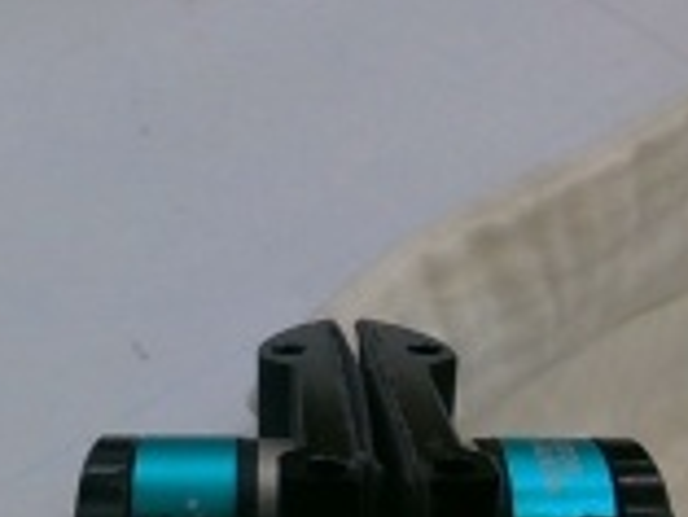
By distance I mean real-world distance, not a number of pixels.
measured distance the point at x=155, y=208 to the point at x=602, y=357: 4.2 in
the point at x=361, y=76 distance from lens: 10.8 in
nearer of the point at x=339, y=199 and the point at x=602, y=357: the point at x=602, y=357
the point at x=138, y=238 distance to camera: 8.6 in
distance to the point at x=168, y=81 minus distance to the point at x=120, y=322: 2.4 in
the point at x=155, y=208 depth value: 8.9 in
